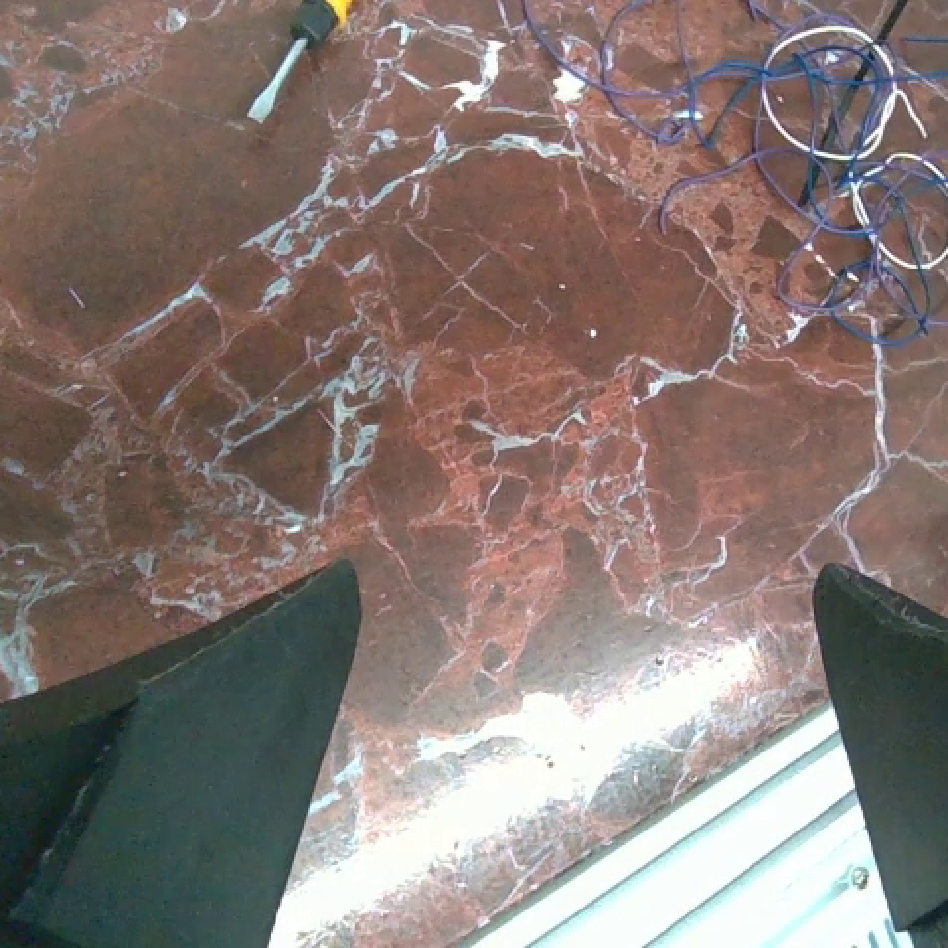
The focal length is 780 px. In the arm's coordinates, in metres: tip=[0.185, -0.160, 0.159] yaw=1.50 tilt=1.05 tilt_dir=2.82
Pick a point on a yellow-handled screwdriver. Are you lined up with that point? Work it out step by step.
Yellow-handled screwdriver: at (316, 28)
Where the gripper would land if lowered vertically: (405, 572)
Gap right in the image ≈ -0.042 m
Gap up in the image ≈ 0.216 m
Image right, in the arm's axes = (cos(yaw), sin(yaw)) = (cos(1.50), sin(1.50)) = (0.071, 0.997)
Image up, in the arm's axes = (-sin(yaw), cos(yaw)) = (-0.997, 0.071)
Move = gap right × image right + gap up × image up = -0.042 × (0.071, 0.997) + 0.216 × (-0.997, 0.071) = (-0.218, -0.027) m
Target = tip + move = (0.185, -0.160) + (-0.218, -0.027) = (-0.033, -0.187) m
Distance to move = √((-0.218)² + (-0.027)²) = 0.220 m
Lined up (within 0.02 m)? 0.220 ≥ 0.02, so no
